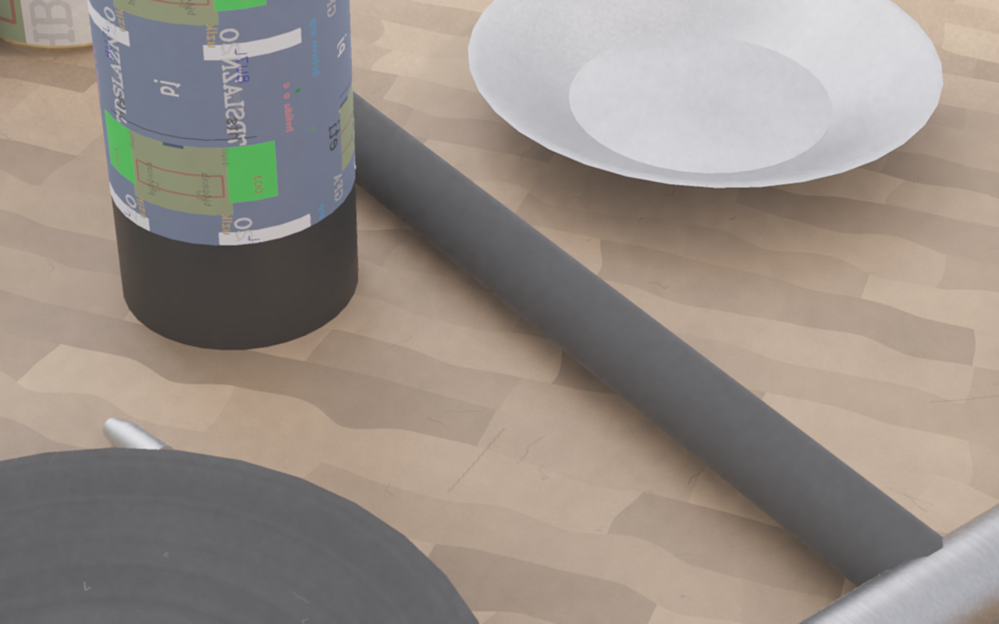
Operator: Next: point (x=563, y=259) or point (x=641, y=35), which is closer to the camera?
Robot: Point (x=563, y=259) is in front.
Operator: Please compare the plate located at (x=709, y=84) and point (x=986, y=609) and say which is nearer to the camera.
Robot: Point (x=986, y=609) is in front.
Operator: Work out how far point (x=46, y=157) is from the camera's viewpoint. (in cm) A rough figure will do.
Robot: It's about 72 cm away.
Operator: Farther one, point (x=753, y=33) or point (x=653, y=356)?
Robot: Point (x=753, y=33), by depth.
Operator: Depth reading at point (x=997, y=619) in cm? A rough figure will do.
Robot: Roughly 53 cm from the viewpoint.
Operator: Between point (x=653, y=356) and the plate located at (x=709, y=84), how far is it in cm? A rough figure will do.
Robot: Estimated: 19 cm.
